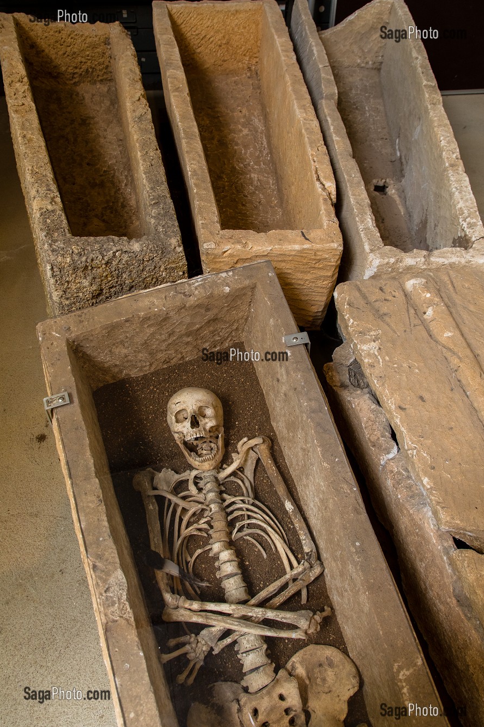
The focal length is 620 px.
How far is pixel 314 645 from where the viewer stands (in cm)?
246

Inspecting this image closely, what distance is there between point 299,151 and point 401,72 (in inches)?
43.3

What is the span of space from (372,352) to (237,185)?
185cm

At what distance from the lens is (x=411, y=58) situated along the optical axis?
3.83m

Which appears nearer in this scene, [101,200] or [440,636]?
[440,636]

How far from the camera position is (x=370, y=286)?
2.85 metres

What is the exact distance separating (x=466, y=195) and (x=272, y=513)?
1.94m

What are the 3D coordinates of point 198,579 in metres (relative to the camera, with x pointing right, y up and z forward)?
(-0.18, -0.90, 2.60)

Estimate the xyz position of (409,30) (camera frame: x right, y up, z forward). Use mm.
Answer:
(1067, 2121, 3912)

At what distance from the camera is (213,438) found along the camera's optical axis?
2845 millimetres

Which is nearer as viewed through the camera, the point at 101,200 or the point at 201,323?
the point at 201,323

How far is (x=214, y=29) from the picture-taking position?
4.16 m

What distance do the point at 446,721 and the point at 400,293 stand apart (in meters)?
1.69

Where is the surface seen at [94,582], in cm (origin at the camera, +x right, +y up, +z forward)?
(-51, -76, 217)

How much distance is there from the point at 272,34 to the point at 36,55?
59.3 inches

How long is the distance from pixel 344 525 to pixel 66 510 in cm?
149

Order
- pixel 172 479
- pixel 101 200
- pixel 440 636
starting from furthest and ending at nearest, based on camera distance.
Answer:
pixel 101 200, pixel 172 479, pixel 440 636

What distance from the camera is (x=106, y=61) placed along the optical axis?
13.3ft

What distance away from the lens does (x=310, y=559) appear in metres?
2.61

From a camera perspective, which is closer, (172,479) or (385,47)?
(172,479)

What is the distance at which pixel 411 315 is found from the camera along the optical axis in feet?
8.99

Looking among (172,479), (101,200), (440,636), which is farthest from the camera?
(101,200)

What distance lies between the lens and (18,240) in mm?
4149
